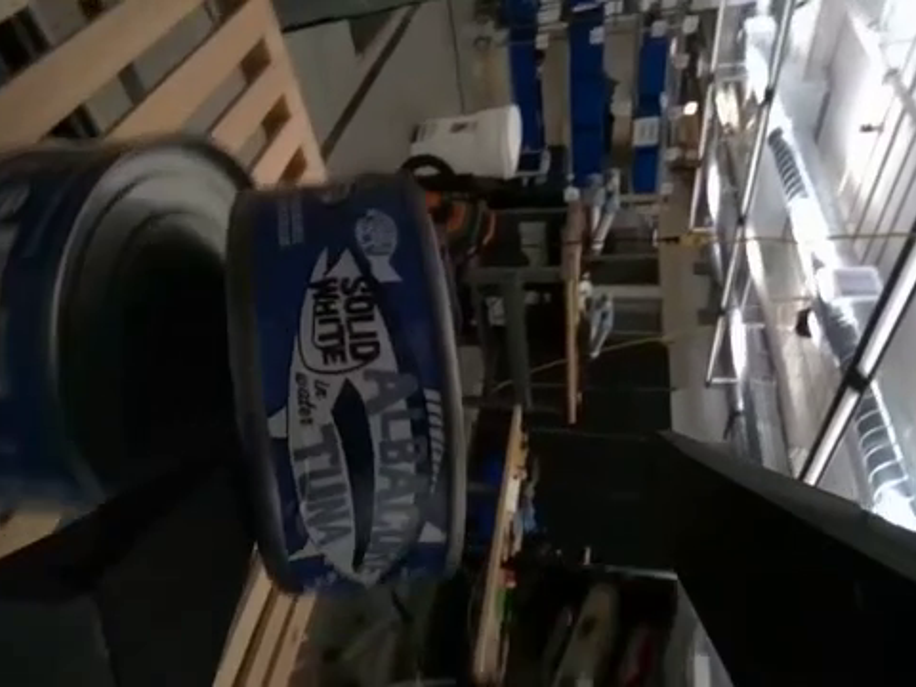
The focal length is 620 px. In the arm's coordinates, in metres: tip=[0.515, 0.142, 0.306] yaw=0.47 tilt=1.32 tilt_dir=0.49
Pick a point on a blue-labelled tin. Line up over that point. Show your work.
Blue-labelled tin: at (348, 382)
Going straight down, the gripper lands at: (194, 424)
Gap right in the picture ≈ -0.014 m, after correcting for the viewing angle (in raw pixels, the point is right of the landing spot)
Gap up in the picture ≈ 0.018 m
Picture right, in the arm's axes = (cos(yaw), sin(yaw)) = (cos(0.47), sin(0.47)) = (0.892, 0.453)
Picture up, in the arm's axes = (-sin(yaw), cos(yaw)) = (-0.453, 0.892)
Move = gap right × picture right + gap up × picture up = -0.014 × (0.892, 0.453) + 0.018 × (-0.453, 0.892) = (-0.021, 0.010) m
Target = tip + move = (0.515, 0.142) + (-0.021, 0.010) = (0.494, 0.152) m
Distance to move = √((-0.021)² + 0.010²) = 0.023 m
Already lined up (within 0.02 m)? 0.023 ≥ 0.02, so no
